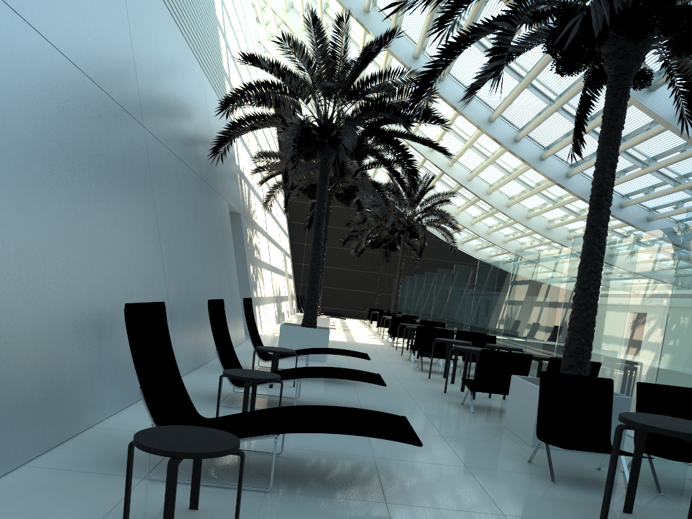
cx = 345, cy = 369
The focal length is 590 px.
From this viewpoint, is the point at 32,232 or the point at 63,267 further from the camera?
the point at 63,267

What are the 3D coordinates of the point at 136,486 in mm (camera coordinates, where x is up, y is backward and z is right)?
(-754, -3792, -1346)

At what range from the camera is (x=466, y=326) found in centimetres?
1712

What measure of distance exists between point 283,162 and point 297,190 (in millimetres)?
1579

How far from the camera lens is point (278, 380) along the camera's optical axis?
5.68m

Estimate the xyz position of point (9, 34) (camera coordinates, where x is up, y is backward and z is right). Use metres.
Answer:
(2.47, -4.36, -2.49)

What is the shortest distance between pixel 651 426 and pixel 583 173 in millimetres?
16371

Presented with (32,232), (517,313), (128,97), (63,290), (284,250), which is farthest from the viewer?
(284,250)

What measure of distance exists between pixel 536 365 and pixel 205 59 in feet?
31.3

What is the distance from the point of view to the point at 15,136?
4286mm

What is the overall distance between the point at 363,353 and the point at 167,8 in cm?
650

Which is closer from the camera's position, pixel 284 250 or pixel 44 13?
pixel 44 13

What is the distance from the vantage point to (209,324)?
1025cm

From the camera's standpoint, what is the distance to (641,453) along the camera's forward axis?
4353 mm

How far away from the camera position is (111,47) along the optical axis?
663 centimetres

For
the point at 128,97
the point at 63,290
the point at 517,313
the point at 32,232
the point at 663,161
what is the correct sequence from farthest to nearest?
the point at 663,161 → the point at 517,313 → the point at 128,97 → the point at 63,290 → the point at 32,232

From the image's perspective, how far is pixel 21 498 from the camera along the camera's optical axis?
3.39 meters

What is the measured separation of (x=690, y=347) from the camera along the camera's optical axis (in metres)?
6.19

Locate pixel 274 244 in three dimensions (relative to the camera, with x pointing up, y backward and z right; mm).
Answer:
(5349, -25243, -3055)

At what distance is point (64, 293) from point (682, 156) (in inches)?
541

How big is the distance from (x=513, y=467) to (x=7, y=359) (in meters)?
4.14

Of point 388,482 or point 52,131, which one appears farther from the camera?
point 52,131

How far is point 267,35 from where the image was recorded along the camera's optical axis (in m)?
28.0
